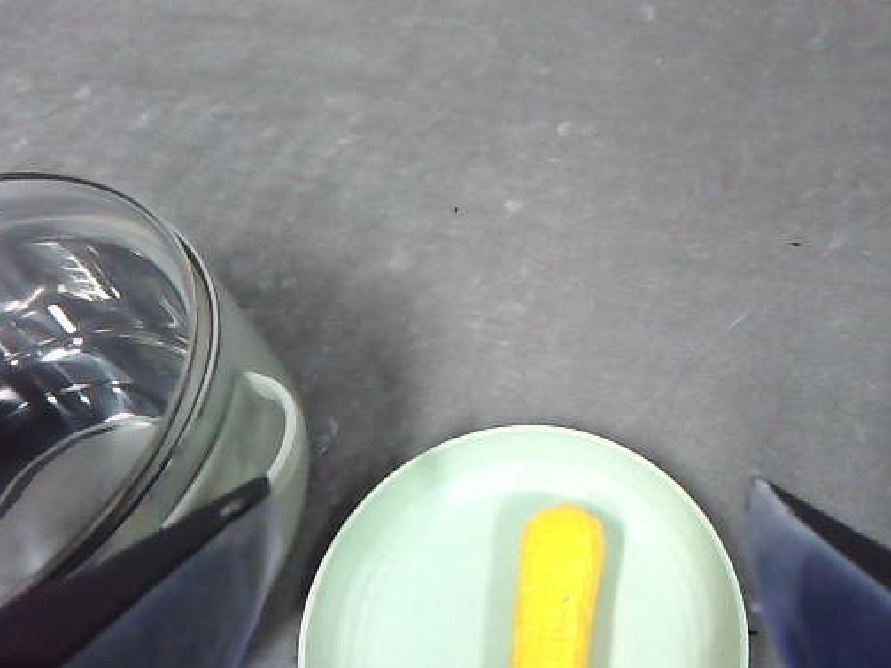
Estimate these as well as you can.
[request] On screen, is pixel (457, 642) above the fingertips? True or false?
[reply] False
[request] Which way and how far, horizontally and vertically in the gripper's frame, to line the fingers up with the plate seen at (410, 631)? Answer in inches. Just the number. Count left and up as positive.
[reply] (1.9, -7.7)
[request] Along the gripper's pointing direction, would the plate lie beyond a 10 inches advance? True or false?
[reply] False
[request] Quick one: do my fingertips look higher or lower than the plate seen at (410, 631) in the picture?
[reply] Higher
